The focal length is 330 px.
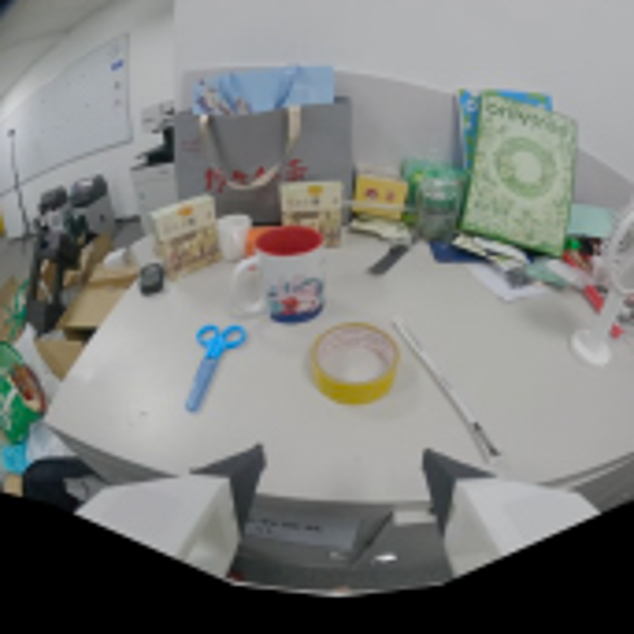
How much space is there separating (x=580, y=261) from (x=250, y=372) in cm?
61.6

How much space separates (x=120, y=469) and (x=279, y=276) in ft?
0.931

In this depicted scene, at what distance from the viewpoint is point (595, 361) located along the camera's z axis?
0.299m

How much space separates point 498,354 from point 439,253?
233 millimetres

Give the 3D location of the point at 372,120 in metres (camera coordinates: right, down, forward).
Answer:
(0.105, -0.387, 0.548)

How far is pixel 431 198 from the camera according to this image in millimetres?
503

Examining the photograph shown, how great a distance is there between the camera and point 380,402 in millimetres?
301

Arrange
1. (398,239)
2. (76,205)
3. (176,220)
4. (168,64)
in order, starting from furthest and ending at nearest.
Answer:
(76,205), (168,64), (398,239), (176,220)

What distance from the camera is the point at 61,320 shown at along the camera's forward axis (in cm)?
125.2

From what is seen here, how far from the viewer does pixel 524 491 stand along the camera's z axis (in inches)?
2.95

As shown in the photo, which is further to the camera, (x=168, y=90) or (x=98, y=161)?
(x=98, y=161)

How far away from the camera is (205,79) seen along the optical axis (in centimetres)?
47.2

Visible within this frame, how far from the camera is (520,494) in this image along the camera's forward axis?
7.3cm

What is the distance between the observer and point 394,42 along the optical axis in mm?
439

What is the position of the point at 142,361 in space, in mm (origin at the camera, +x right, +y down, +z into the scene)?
(-211, 55, 350)

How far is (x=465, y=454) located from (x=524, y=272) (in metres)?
0.353

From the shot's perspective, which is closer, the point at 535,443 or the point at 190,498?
the point at 190,498

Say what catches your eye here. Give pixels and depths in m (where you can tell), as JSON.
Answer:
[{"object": "yellow tape roll", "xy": [354, 361], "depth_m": 0.343}, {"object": "green packet", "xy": [16, 391]}, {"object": "green-and-white box", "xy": [520, 172], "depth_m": 0.454}, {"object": "small house-like carton", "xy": [187, 235], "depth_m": 0.461}, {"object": "grey bag", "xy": [268, 161], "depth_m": 0.488}, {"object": "white table", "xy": [535, 391], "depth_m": 0.289}]
